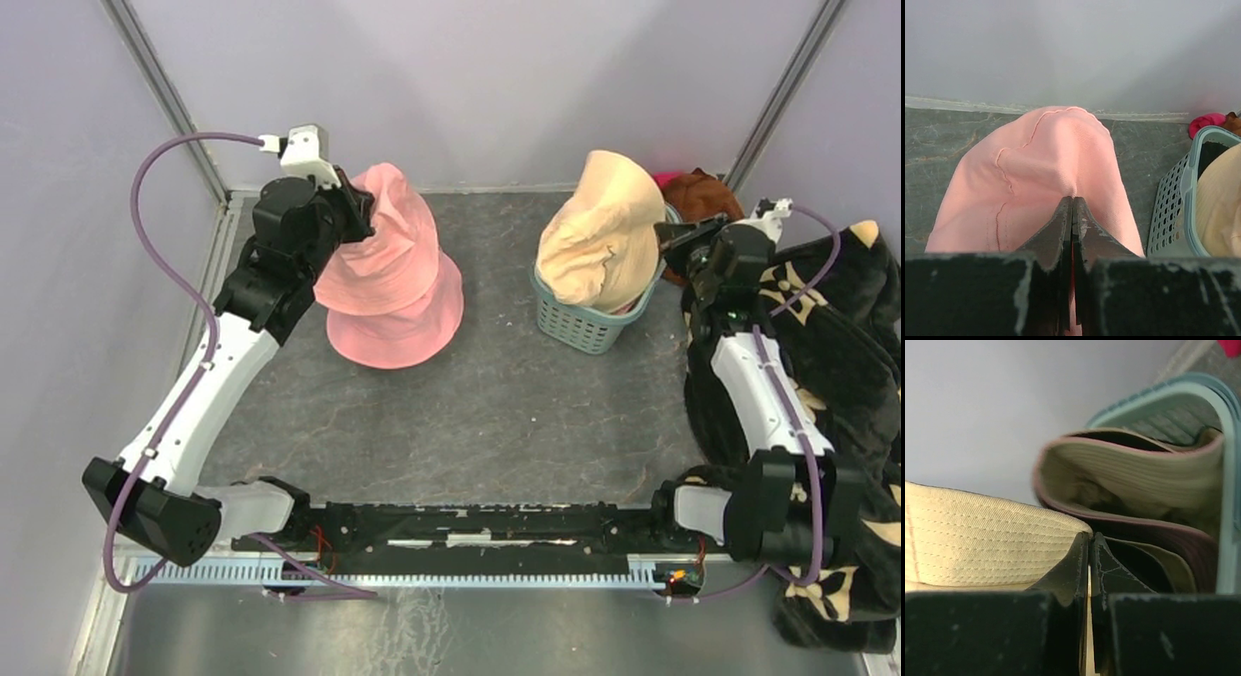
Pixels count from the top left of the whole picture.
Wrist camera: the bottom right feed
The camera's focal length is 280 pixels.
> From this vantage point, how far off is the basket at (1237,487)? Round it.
Its depth is about 17 cm.
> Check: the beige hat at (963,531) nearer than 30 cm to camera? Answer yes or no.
yes
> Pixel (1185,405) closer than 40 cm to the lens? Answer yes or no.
yes
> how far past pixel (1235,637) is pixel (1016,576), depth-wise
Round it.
12 cm farther.
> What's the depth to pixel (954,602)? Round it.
The depth is 3 cm.
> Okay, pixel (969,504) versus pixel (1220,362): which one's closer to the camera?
Pixel (969,504) is closest.
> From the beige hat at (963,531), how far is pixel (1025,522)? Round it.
3 cm
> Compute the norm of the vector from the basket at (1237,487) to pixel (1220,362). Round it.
About 30 cm.
